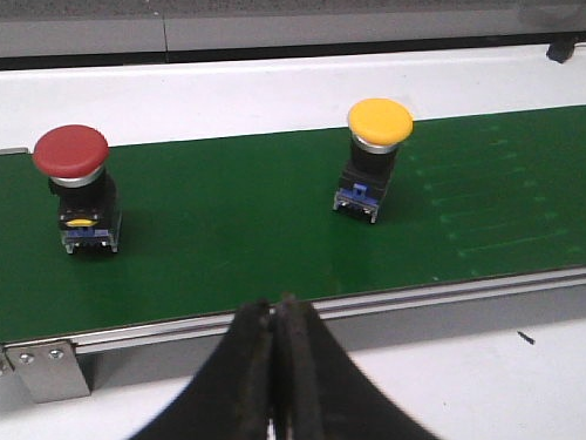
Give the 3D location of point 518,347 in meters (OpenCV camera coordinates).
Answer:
(0.154, 0.087, 0.403)

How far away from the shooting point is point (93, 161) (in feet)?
0.97

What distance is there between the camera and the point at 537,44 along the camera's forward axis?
0.66 metres

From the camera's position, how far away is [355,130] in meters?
0.32

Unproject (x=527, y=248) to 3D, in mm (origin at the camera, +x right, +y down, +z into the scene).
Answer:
(148, 18, 370)

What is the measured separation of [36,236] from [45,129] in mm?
194

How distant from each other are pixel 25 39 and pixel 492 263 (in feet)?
1.54

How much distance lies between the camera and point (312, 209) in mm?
381

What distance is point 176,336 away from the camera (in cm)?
32.6

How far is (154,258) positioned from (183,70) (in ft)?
0.96

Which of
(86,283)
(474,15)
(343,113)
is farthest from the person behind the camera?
(474,15)

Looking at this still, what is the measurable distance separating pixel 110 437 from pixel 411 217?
0.23 metres

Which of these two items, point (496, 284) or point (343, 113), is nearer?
point (496, 284)

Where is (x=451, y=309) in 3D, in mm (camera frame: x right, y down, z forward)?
(114, 64, 419)

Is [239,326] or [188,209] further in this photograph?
[188,209]

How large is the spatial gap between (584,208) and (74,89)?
44.9cm

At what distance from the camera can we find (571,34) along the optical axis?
2.171 feet

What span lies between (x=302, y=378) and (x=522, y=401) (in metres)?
0.34

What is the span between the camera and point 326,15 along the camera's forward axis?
22.83 inches

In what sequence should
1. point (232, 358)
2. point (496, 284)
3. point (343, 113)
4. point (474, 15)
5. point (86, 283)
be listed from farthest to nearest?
point (474, 15), point (343, 113), point (496, 284), point (86, 283), point (232, 358)

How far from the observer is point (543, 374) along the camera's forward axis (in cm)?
39.1

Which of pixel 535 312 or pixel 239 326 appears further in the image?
pixel 535 312

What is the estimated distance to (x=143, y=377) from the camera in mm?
370
